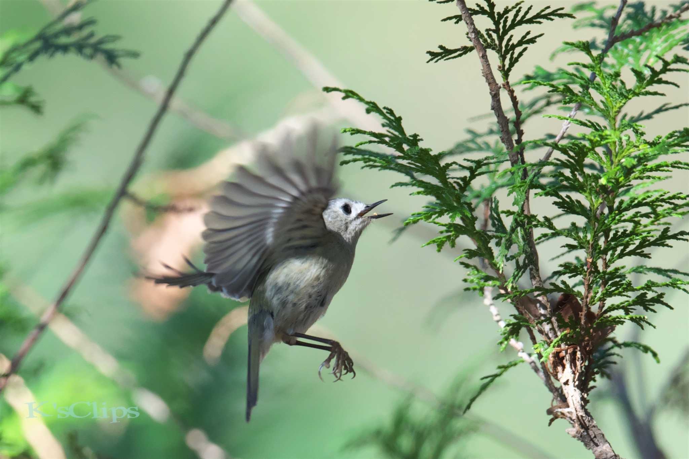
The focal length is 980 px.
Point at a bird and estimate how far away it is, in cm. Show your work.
Location: (282, 247)
Opposite edges: (249, 420), (292, 133)
Apparent size = sqrt((292 - 249)^2 + (420 - 133)^2) = 290 px
Physical size ≈ 7.7 cm
Depth = focal length * physical size / apparent size = 980 * 7.7 / 290 = 26.0 cm
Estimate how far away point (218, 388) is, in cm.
32.4
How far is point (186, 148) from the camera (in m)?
0.341
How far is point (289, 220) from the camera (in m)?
0.256
